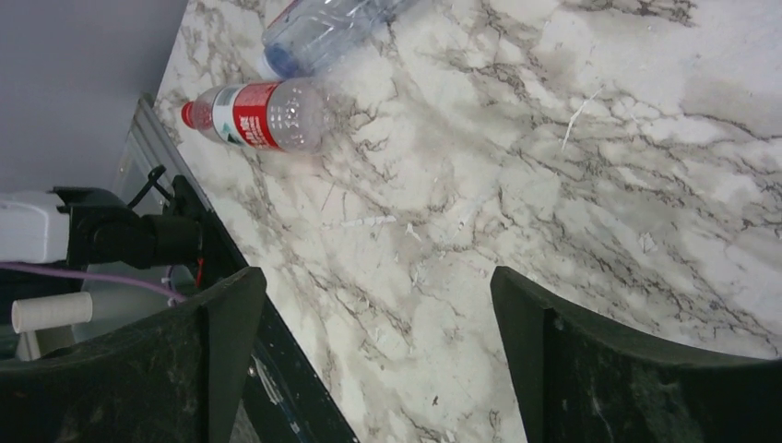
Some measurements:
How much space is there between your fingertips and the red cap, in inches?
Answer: About 15.6 in.
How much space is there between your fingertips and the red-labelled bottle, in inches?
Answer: About 9.2 in.
